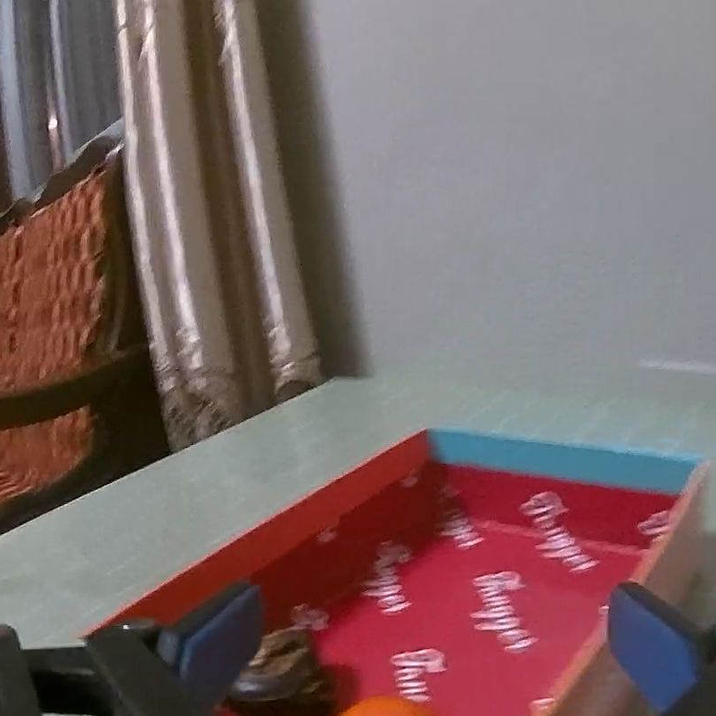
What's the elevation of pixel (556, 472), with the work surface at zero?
Its height is 4.0 centimeters.
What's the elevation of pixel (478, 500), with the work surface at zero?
Its height is 1.6 centimeters.
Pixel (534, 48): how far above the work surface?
Its height is 32.5 centimeters.
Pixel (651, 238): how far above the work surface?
It's 13.5 centimeters up.
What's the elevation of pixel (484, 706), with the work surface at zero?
It's 0.0 centimeters up.
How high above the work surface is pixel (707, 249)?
It's 12.5 centimeters up.
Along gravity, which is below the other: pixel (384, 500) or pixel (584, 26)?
It's pixel (384, 500).
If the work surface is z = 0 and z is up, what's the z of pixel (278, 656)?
It's 2.8 centimeters up.
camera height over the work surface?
The camera is at 18.6 centimeters.
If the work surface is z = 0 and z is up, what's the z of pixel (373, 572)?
Its height is 0.0 centimeters.
